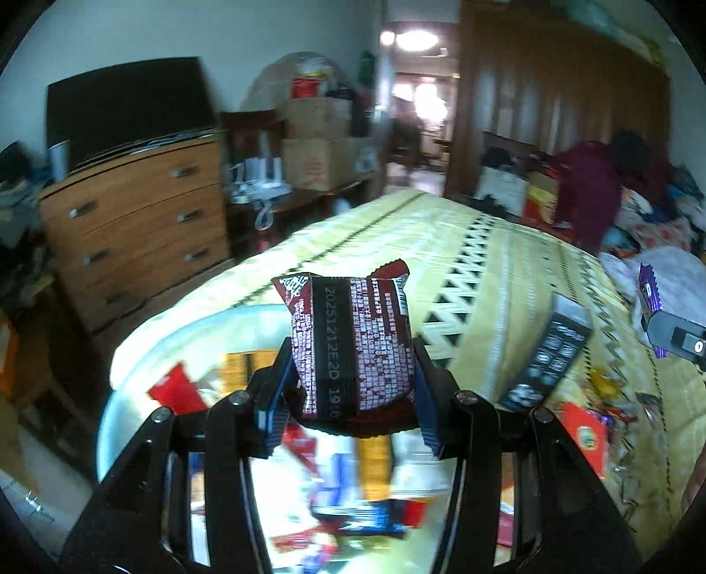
1. Compared with pixel (328, 197), is pixel (353, 288) closer to the camera?
yes
2. Pixel (442, 403) is how far from the camera? Reply in plain English.
Approximately 72 mm.
3. If you measured from the camera, how much farther would pixel (127, 328) be than pixel (361, 259)? Reply in plain English.
Pixel (127, 328) is 119 mm farther back.
